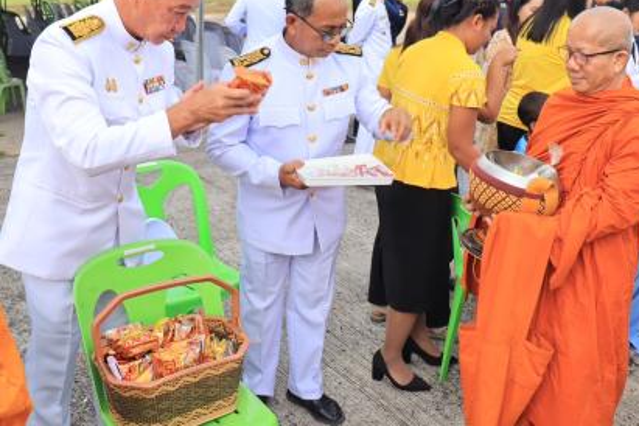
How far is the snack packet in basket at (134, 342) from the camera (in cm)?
194.1
